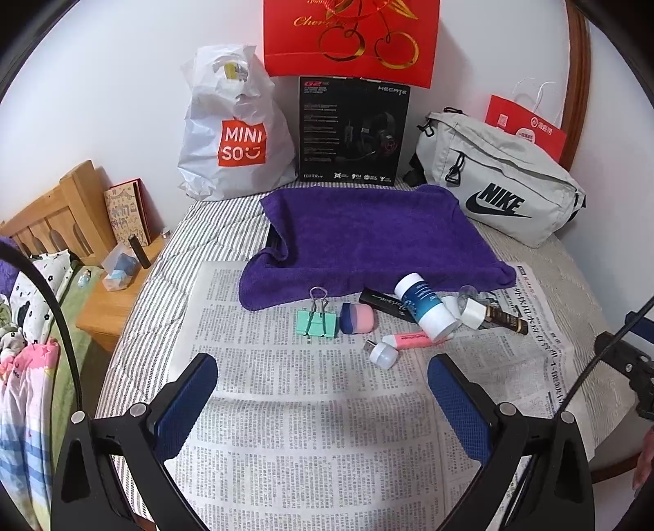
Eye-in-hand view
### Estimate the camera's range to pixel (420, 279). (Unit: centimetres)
Around 26.7 centimetres.

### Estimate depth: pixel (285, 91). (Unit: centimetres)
Around 39.9 centimetres.

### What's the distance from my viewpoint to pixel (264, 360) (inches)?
Around 9.7 inches.

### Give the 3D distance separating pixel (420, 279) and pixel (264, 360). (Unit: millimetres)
Around 191 millimetres.

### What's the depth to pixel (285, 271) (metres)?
Around 0.282 metres.

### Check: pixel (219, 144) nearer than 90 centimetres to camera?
Yes.

